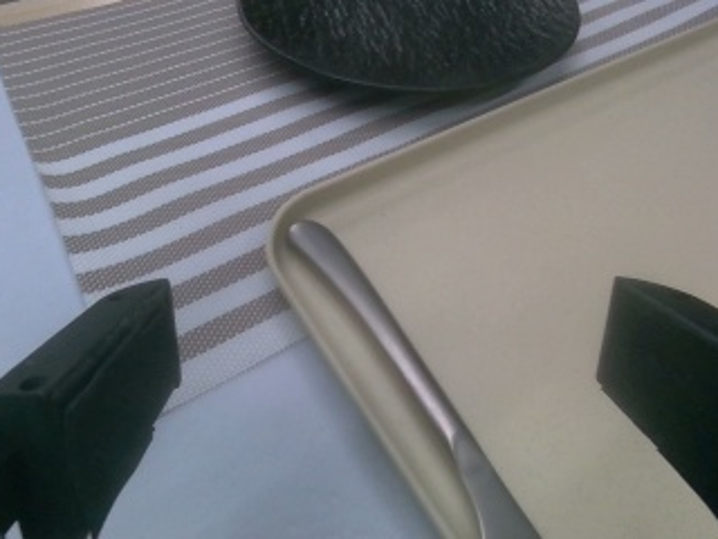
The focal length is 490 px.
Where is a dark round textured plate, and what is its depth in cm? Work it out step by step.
Position in the image: (411, 46)
Edges: (265, 46), (568, 46)
Apparent size = 568 - 265 = 303 px
Real size ≈ 16.8 cm
Depth = focal length × real size / apparent size = 490 × 16.8 / 303 = 27.2 cm
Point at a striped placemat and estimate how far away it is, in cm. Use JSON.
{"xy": [180, 133], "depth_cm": 25.0}
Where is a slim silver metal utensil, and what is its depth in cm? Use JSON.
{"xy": [313, 243], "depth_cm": 19.8}
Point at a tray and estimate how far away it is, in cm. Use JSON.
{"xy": [636, 174], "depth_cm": 23.5}
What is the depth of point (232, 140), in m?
0.25
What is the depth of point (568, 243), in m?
0.21
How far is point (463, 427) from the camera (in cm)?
15.8
